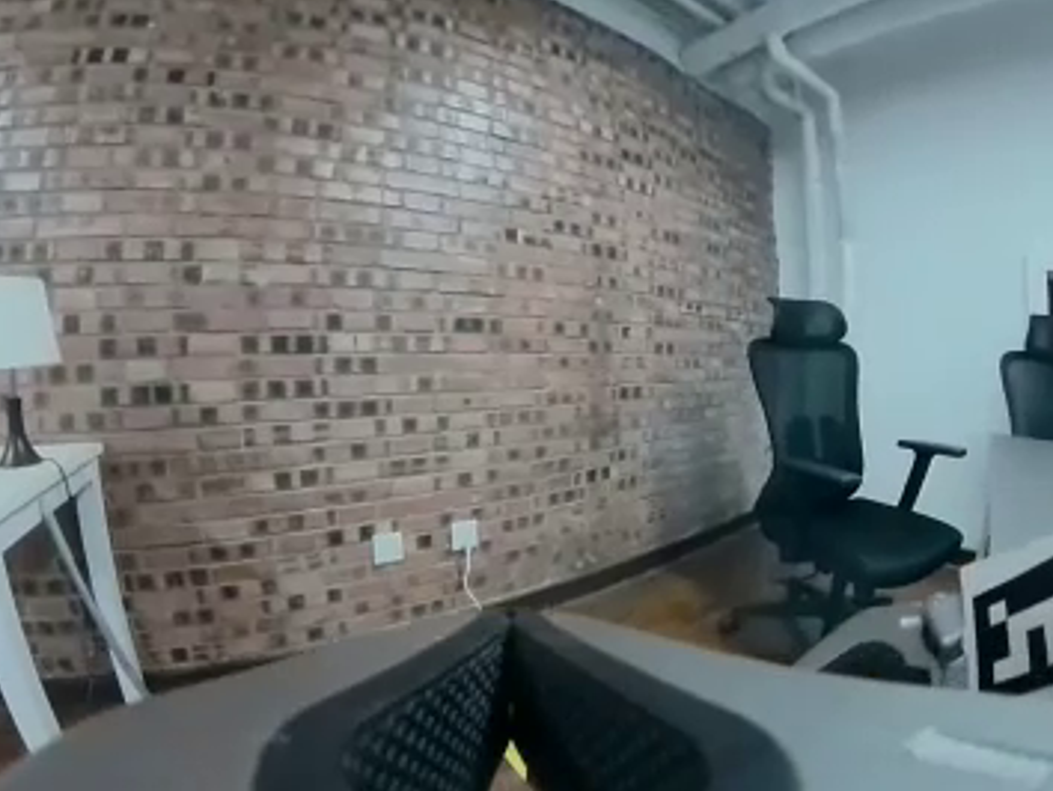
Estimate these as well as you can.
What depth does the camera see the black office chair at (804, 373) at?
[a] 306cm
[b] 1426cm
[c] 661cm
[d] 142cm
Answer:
d
